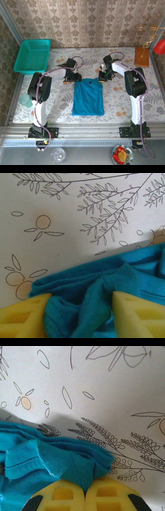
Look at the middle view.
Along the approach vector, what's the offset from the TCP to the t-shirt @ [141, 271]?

1.9 centimetres

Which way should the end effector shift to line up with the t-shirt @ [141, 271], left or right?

Right

